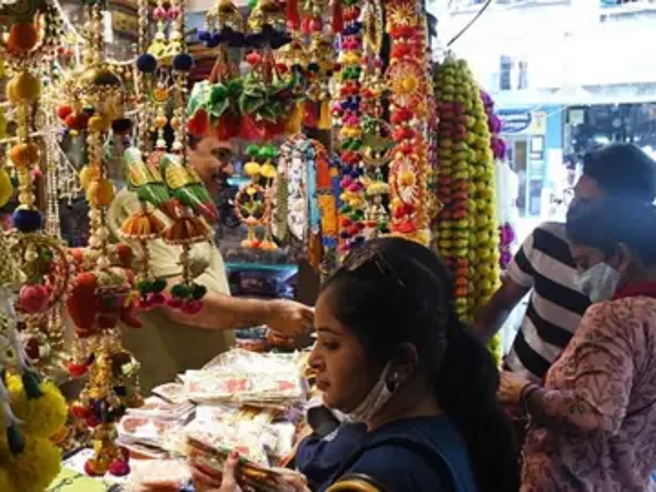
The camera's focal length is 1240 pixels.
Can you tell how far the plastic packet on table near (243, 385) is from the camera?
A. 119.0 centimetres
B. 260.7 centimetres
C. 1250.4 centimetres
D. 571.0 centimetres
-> B
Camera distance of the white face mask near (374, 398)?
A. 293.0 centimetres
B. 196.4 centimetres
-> B
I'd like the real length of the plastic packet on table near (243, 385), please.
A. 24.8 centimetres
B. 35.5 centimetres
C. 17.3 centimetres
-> A
